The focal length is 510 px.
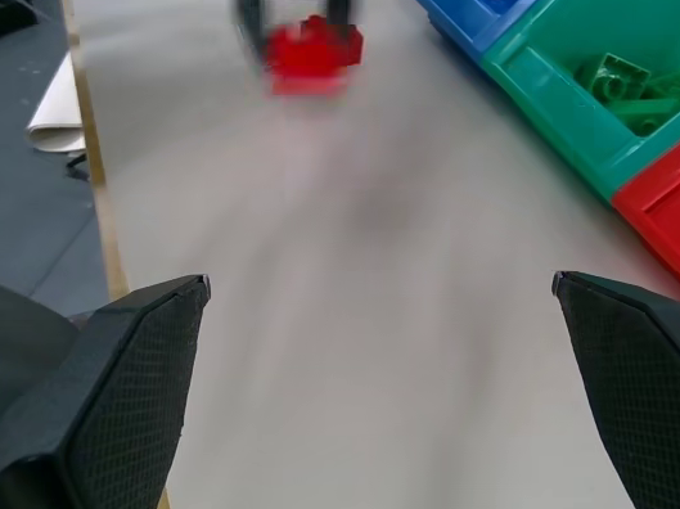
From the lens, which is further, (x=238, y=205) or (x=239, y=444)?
(x=238, y=205)

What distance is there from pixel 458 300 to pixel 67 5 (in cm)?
33.5

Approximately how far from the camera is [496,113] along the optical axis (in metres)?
0.309

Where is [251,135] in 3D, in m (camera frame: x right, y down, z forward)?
(-0.048, -0.064, 0.275)

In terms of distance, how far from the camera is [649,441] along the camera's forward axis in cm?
7.0

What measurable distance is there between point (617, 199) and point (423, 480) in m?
0.151

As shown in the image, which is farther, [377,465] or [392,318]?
[392,318]

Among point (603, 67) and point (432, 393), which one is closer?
point (432, 393)

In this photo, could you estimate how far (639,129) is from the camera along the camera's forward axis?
25.2 cm

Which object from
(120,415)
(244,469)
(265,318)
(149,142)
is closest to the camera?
(120,415)

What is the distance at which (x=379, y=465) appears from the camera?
0.554 ft

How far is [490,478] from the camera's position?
6.61 inches

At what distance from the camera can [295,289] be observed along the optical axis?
213mm

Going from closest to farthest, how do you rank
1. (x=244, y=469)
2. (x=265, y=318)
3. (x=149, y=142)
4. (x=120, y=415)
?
1. (x=120, y=415)
2. (x=244, y=469)
3. (x=265, y=318)
4. (x=149, y=142)

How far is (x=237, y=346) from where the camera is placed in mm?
194

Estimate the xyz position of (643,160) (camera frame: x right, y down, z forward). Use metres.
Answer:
(0.136, -0.042, 0.220)

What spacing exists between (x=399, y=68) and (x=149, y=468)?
31.0 cm

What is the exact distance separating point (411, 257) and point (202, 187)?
0.349 feet

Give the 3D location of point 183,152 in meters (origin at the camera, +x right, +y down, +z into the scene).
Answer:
(-0.080, -0.053, 0.263)

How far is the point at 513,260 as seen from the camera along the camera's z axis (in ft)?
0.761

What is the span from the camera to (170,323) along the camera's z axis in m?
0.084

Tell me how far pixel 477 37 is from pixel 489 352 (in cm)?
19.6
